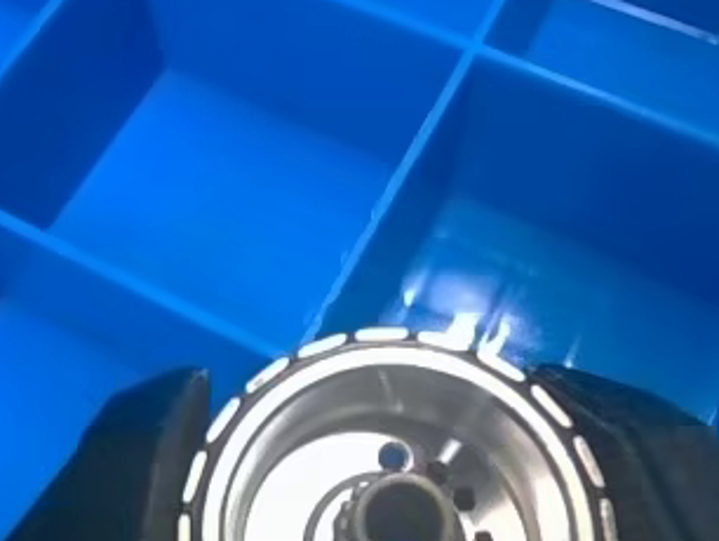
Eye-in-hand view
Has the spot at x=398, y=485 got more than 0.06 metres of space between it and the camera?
Yes
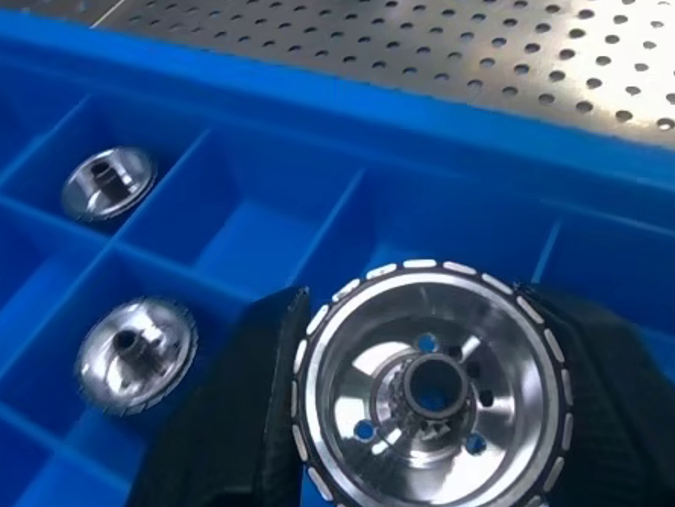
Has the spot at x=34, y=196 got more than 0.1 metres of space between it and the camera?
Yes
